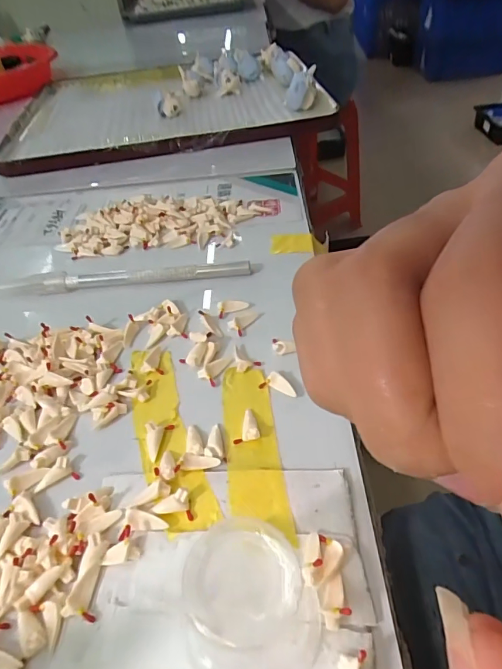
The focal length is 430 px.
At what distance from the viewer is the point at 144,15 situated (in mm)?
843

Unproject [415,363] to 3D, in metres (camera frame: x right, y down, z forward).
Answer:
(0.027, 0.005, 0.070)

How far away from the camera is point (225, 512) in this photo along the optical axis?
147mm

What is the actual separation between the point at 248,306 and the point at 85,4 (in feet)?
3.167

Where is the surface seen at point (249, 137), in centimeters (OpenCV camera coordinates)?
(-0.1, -16.7, 36.7)

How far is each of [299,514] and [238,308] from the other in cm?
11.1

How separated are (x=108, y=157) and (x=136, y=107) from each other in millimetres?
100

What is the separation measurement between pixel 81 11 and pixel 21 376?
989 mm

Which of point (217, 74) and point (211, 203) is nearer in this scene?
point (211, 203)

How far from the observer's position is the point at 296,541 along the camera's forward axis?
5.42 inches

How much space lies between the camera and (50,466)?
0.168m

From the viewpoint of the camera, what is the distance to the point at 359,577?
5.08 inches

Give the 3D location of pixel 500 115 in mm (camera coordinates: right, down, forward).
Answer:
(1225, -1078, 2121)

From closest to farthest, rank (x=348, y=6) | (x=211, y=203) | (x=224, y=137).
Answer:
(x=211, y=203), (x=224, y=137), (x=348, y=6)

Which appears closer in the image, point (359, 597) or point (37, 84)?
point (359, 597)

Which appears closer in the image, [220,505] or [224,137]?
[220,505]

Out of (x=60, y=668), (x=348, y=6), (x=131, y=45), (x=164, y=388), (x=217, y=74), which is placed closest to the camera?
(x=60, y=668)

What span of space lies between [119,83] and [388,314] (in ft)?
1.896

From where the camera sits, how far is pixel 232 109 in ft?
1.403

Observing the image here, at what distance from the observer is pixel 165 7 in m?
0.845

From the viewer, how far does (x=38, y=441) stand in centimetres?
17.5

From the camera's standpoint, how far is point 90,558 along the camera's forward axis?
5.43 inches

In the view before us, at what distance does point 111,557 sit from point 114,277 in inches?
6.01
